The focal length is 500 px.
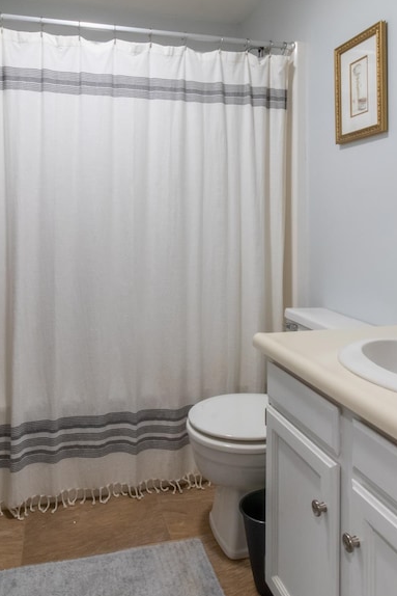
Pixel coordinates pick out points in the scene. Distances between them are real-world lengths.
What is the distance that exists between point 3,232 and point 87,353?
24.3 inches

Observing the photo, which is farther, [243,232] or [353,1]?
[243,232]

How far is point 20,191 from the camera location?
201 centimetres

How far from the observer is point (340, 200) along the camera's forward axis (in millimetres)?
1972

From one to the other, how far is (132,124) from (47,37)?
0.49 m

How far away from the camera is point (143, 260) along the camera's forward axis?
86.3 inches

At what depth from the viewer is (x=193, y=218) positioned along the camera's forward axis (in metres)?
2.20

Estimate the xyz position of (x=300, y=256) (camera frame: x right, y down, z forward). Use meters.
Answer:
(0.47, -0.20, 2.29)

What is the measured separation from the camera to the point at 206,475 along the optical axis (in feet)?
6.18

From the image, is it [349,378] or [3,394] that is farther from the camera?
[3,394]

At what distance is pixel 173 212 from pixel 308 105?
787 millimetres

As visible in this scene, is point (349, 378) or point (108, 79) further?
point (108, 79)

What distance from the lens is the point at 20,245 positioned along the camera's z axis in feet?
6.67

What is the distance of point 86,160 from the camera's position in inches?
81.6

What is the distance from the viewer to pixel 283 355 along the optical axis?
4.19ft

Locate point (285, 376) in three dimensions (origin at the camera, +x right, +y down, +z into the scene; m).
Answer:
(0.24, 0.20, 1.37)

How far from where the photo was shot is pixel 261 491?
186 centimetres

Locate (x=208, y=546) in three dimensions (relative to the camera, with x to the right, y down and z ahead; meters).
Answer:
(0.04, 0.89, 1.97)

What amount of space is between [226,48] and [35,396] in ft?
7.53

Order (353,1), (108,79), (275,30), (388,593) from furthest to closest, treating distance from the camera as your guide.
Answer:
(275,30)
(108,79)
(353,1)
(388,593)

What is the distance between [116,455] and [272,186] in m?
1.39

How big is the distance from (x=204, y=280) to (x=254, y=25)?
1.59m

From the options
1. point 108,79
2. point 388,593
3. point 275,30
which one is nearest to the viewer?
point 388,593
